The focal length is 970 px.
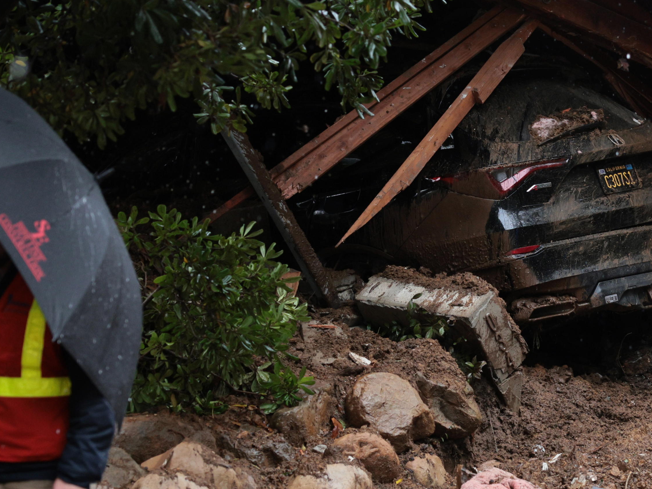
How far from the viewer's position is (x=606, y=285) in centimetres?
668

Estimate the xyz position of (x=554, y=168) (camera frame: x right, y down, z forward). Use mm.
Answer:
(1586, -529, 6627)

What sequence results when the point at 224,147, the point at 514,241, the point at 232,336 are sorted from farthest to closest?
the point at 224,147, the point at 514,241, the point at 232,336

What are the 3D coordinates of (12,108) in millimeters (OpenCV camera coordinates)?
(-898, -390, 3002)

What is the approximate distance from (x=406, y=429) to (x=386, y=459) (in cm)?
32

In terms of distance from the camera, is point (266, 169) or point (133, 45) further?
point (266, 169)

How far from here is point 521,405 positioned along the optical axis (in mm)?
6719

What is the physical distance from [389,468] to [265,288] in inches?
48.8

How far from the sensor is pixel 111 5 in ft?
11.1

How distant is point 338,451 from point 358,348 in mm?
1145

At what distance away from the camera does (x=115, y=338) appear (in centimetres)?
278

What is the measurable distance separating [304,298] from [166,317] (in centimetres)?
204

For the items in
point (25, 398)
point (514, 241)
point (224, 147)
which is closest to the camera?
point (25, 398)

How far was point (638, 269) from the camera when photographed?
6786mm

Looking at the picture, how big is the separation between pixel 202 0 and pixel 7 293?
1.16m

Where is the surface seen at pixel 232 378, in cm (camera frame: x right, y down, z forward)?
(-48, 71, 519)

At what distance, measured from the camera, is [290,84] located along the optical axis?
5442mm

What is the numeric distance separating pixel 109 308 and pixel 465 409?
366 cm

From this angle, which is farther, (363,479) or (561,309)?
(561,309)

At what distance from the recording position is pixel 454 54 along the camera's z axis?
23.3 ft

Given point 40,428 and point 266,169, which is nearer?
point 40,428

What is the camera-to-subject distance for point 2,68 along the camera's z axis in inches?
170

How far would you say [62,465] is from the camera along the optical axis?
280 cm
